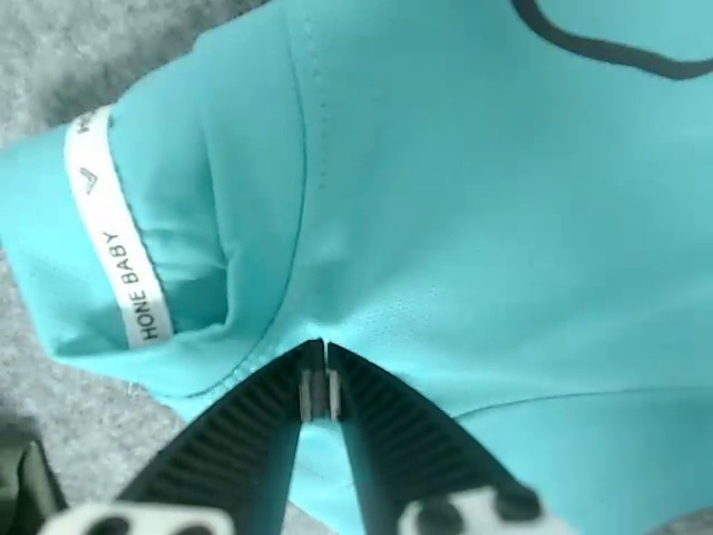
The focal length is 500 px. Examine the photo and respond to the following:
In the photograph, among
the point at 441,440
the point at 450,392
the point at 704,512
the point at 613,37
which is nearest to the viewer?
the point at 441,440

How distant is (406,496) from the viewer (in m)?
0.082

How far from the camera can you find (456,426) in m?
0.097

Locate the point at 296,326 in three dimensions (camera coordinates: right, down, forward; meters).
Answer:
(-0.014, 0.014, 0.124)

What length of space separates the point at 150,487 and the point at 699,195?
13.5 cm

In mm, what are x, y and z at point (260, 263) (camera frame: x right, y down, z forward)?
(-21, -1, 111)

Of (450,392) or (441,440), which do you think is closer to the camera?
(441,440)

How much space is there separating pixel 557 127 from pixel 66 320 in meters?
0.117

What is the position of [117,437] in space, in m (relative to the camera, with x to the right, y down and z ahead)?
(-0.075, 0.054, 0.160)

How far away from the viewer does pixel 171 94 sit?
101 millimetres

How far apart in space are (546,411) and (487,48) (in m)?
0.100

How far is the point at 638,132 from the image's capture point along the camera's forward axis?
0.385ft

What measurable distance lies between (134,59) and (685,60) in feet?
0.423

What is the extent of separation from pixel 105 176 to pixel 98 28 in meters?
0.041

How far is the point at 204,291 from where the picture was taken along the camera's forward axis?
0.111 metres

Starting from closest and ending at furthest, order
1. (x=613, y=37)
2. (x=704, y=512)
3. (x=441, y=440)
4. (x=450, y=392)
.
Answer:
(x=441, y=440) → (x=613, y=37) → (x=450, y=392) → (x=704, y=512)

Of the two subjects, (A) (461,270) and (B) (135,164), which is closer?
(B) (135,164)

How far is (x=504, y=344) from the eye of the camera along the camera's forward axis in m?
0.134

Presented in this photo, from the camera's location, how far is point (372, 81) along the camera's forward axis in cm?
10.5

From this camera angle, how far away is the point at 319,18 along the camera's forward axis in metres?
0.101

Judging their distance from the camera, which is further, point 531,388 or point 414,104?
point 531,388

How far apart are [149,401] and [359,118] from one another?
0.353 ft

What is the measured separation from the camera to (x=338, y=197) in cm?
11.4
